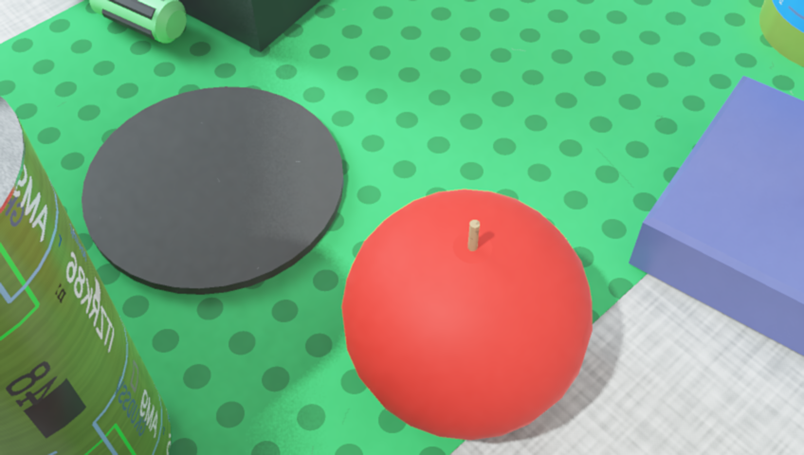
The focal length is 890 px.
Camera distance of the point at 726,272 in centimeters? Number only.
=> 27.6
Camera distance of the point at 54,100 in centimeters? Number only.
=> 35.2
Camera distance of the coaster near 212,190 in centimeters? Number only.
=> 32.0
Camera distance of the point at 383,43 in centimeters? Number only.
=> 37.0
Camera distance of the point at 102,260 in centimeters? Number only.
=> 30.7
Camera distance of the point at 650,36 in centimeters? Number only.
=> 37.2
